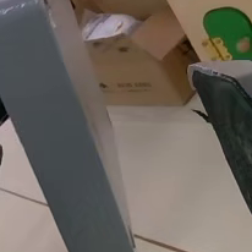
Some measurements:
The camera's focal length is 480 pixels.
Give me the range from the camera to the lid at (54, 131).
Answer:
about 10.3 centimetres
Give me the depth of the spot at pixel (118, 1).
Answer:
about 62.1 centimetres
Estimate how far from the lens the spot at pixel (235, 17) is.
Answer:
about 45.4 centimetres
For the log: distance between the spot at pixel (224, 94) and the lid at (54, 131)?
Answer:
about 3.6 centimetres
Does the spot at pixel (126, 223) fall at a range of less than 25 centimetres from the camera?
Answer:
yes
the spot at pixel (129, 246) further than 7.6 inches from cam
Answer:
no
